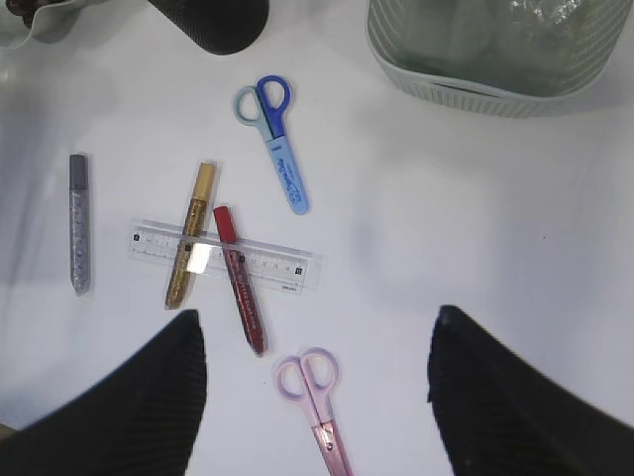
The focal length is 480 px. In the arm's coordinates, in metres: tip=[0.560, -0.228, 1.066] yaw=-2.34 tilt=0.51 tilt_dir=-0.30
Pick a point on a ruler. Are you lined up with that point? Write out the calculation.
Ruler: at (218, 257)
Going straight down, the gripper lands at: (390, 257)
Error right in the image ≈ -0.147 m
Error up in the image ≈ -0.002 m
Image right, in the arm's axes = (cos(yaw), sin(yaw)) = (cos(-2.34), sin(-2.34)) = (-0.696, -0.718)
Image up, in the arm's axes = (-sin(yaw), cos(yaw)) = (0.718, -0.696)
Move = error right × image right + error up × image up = -0.147 × (-0.696, -0.718) + (-0.002) × (0.718, -0.696) = (0.101, 0.107) m
Target = tip + move = (0.560, -0.228) + (0.101, 0.107) = (0.661, -0.121) m
Distance to move = √(0.101² + 0.107²) = 0.147 m
Lined up (within 0.02 m)? 0.147 ≥ 0.02, so no
